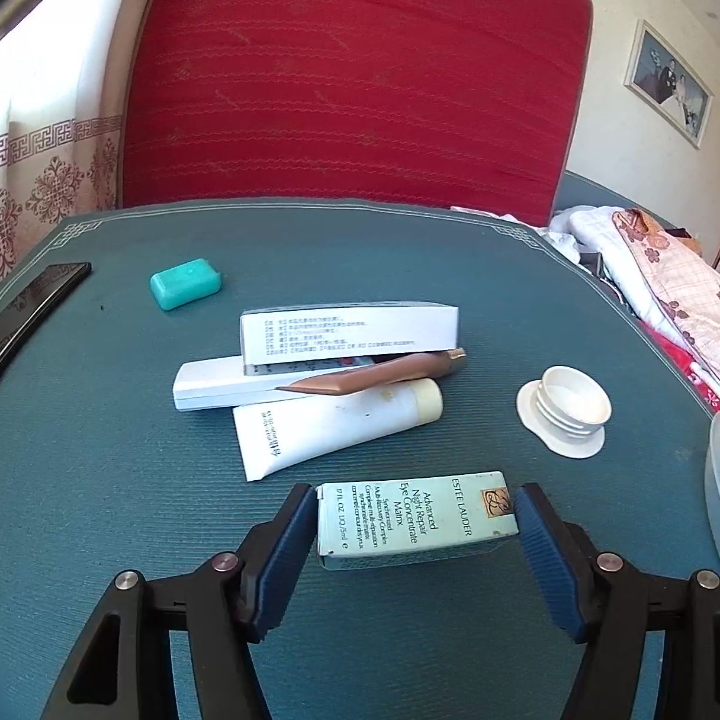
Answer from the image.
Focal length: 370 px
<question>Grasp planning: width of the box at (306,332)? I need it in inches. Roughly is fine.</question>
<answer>1in</answer>
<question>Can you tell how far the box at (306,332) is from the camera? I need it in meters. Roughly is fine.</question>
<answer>0.16m</answer>
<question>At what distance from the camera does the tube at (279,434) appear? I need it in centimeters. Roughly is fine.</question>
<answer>16cm</answer>
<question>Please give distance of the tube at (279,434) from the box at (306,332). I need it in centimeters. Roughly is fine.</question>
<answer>5cm</answer>
